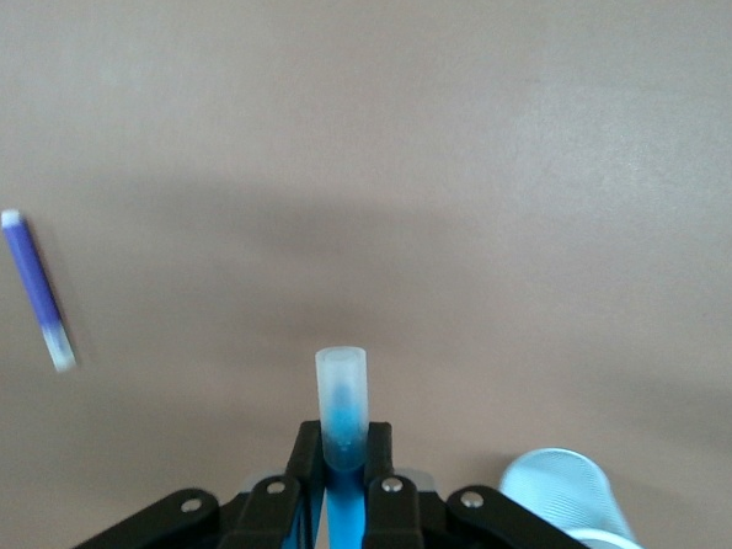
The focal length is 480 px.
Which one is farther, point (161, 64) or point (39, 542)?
point (39, 542)

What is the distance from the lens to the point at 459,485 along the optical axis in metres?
0.381

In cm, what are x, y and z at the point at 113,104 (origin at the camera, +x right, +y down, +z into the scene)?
(-19.4, -13.1, 36.8)

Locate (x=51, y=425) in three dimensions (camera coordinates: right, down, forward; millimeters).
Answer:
(-288, 138, 438)

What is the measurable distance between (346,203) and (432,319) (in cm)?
10.8

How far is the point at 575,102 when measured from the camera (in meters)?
0.314

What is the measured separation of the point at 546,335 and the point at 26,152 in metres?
0.435

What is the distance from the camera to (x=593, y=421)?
35.3 cm

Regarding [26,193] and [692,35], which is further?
[26,193]

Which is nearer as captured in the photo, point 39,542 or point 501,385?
point 501,385

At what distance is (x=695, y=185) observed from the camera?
311 millimetres

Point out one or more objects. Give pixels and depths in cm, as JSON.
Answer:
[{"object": "pale blue cup", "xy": [566, 495], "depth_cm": 30.9}, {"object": "blue marker", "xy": [341, 404], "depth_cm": 14.9}]

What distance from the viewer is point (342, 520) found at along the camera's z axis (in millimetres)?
153

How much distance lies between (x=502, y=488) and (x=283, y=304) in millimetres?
222

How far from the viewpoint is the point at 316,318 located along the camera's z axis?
1.228 feet

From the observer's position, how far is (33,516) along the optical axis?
0.462 metres

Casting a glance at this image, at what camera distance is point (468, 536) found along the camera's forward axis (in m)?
0.103

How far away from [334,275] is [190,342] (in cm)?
13.8
